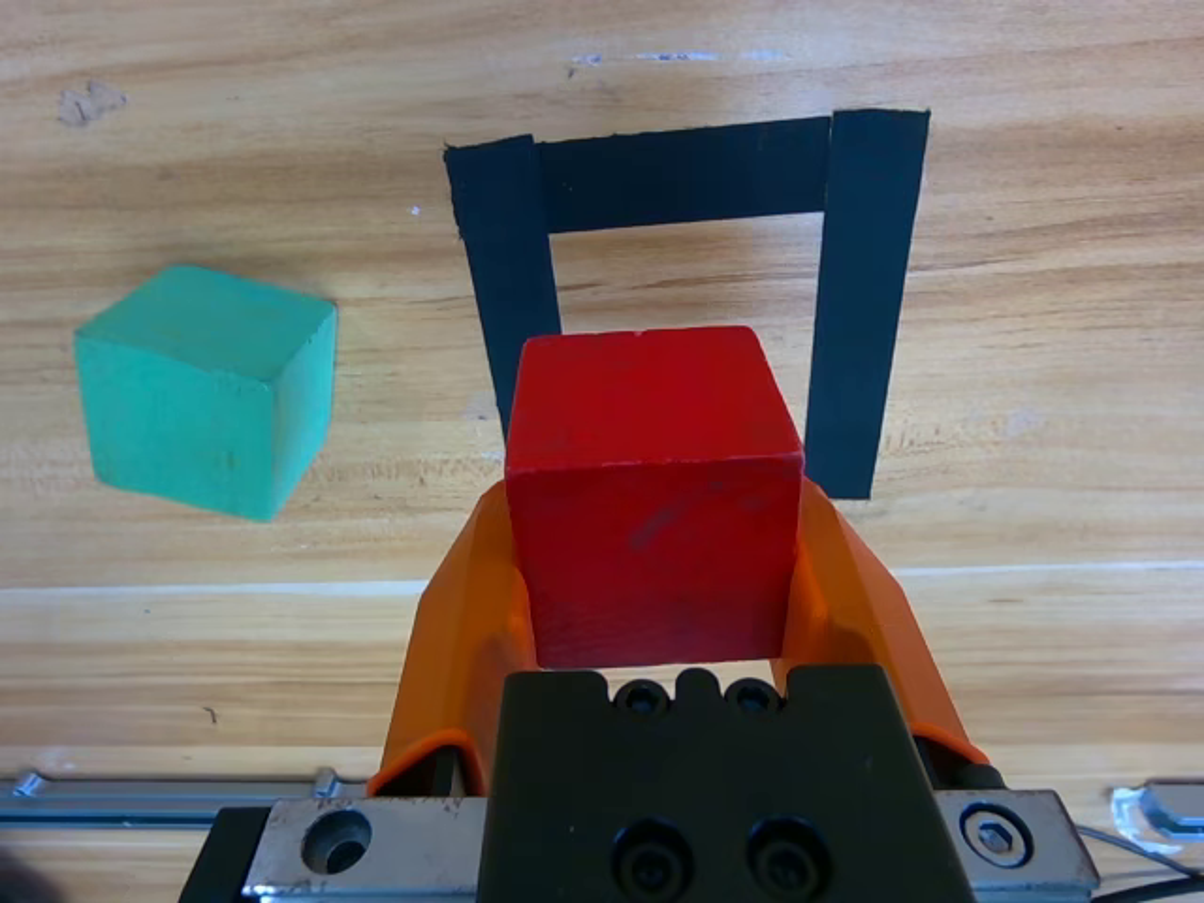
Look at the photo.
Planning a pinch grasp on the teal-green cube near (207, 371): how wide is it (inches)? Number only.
2.3

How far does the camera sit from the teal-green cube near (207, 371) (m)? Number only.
0.150

